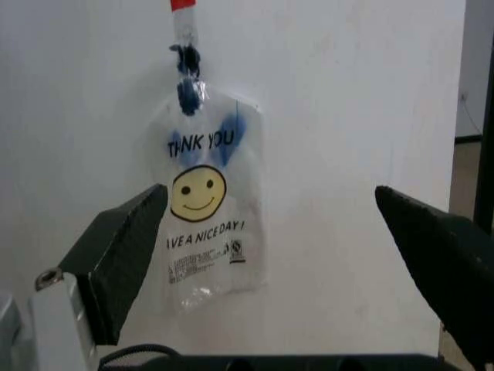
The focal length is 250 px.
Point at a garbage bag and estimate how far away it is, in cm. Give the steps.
Pixel: (207, 209)
Edges: (151, 156), (262, 154)
Size in the image = √((262 − 151)² + (156 − 154)²) = 111 px
Real size ≈ 24.5 cm
Depth = focal length × real size ÷ size in the image = 250 × 24.5 ÷ 111 = 55.2 cm
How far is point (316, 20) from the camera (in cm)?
48.0
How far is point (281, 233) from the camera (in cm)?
56.9
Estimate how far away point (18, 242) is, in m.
0.643
